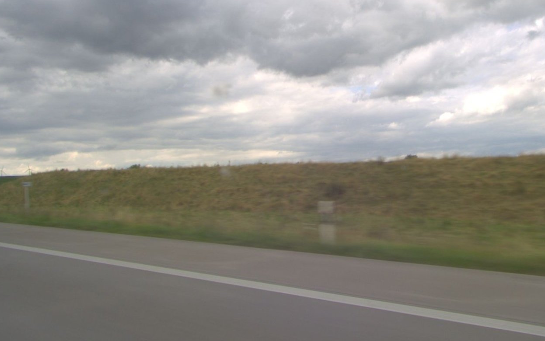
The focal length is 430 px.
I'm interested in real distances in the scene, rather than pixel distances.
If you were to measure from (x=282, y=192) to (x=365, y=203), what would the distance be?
7.66 meters

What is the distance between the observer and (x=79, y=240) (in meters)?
11.8

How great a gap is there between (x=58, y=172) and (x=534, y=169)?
2300 inches

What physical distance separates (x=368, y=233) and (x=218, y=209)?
61.5ft

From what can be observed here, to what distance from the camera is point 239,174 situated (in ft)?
134

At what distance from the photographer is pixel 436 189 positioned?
27782mm

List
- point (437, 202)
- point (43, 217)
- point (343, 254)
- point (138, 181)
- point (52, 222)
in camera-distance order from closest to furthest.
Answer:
point (343, 254)
point (52, 222)
point (43, 217)
point (437, 202)
point (138, 181)

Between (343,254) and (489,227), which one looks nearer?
(343,254)

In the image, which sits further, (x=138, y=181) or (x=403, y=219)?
(x=138, y=181)

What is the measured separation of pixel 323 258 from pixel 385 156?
27440mm

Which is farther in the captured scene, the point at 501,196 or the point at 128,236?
the point at 501,196

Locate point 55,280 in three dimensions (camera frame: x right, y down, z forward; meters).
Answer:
(-3.30, 1.64, 7.05)

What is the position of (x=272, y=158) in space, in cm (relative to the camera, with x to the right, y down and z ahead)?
(13, -109, 4064)

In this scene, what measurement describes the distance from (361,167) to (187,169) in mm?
20053

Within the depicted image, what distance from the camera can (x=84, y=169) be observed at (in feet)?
196

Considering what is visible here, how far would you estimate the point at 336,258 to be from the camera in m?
8.33

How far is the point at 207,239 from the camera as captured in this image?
11.3 meters

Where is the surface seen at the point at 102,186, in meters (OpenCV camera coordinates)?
(-18.69, 1.75, 50.53)

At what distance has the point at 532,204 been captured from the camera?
75.0 feet

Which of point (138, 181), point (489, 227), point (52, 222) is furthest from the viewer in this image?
point (138, 181)

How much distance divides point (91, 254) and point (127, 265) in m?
1.60

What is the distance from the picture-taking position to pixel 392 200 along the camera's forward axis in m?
28.5

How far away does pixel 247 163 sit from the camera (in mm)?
43916
